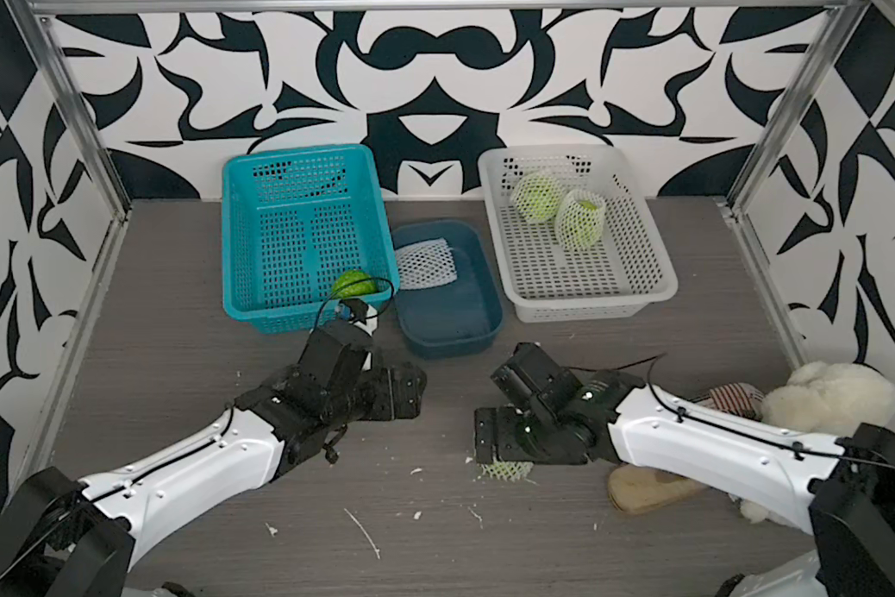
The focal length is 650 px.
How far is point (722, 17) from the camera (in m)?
0.998
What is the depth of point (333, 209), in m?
1.213
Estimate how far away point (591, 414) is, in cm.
62.4
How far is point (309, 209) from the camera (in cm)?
121.3
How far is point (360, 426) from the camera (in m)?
0.948
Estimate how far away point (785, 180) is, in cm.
114.7
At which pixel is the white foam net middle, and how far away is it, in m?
(578, 220), 1.102 m
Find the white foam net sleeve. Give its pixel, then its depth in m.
(535, 194), 1.137 m
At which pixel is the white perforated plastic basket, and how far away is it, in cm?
(577, 235), 111.6 cm
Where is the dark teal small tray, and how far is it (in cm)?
(450, 293), 110.6 cm
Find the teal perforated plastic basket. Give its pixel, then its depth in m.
(296, 220), 1.195 m
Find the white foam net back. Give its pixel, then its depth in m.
(428, 262), 1.084 m
